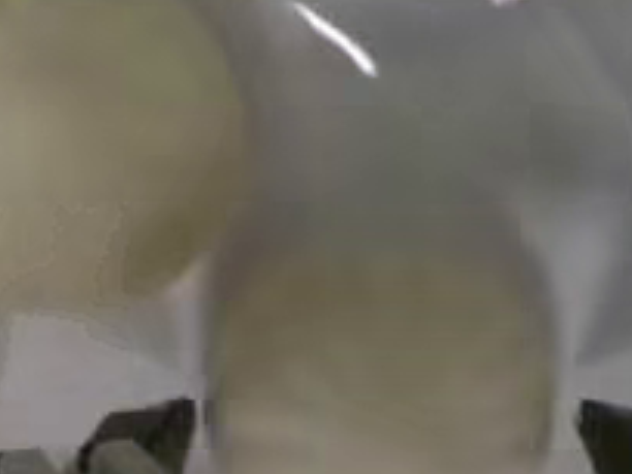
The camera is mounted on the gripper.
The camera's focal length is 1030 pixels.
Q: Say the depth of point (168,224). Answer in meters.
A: Roughly 0.232m.
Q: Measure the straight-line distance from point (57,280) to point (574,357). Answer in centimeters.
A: They're about 12.2cm apart.
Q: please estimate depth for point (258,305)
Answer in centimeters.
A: Its depth is about 25.1cm.
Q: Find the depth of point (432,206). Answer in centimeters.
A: It's roughly 24.3cm from the lens.
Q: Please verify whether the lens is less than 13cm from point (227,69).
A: nope
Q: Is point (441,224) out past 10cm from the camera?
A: yep
